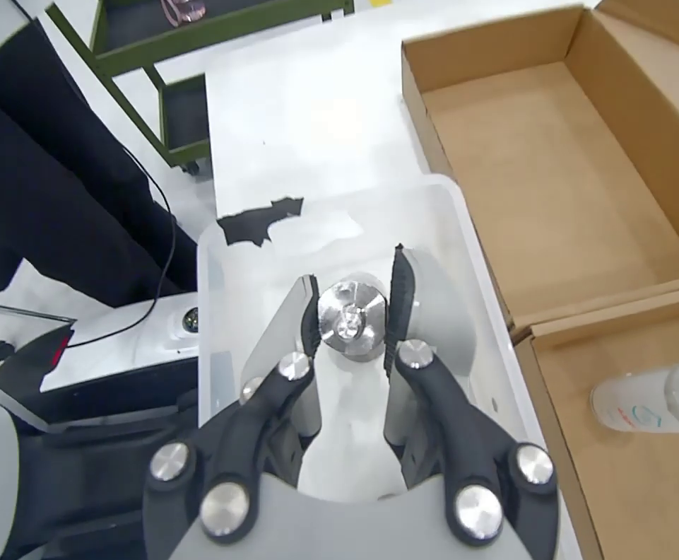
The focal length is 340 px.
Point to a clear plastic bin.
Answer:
(486,313)

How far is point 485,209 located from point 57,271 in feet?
2.31

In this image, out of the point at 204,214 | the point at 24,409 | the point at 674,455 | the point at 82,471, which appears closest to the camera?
the point at 674,455

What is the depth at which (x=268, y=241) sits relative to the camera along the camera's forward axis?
0.28 metres

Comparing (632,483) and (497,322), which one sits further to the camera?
(632,483)

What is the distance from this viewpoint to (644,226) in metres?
0.28

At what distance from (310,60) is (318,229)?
0.33 m

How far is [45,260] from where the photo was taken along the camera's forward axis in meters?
0.58

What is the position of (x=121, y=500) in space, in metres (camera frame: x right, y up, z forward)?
(-0.369, -0.370, 0.571)

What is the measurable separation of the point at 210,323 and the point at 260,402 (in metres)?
0.17

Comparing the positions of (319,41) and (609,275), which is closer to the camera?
(609,275)

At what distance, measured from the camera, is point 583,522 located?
0.18 meters

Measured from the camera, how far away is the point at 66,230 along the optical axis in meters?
0.58

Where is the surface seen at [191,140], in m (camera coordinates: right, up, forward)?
(-0.492, 0.456, 1.125)

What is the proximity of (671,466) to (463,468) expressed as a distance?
292 mm

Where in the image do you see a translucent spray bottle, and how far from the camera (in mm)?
(675, 398), 161 mm

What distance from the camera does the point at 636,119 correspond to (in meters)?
0.29

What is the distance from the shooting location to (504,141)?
34.8cm

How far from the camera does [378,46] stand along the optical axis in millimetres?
446
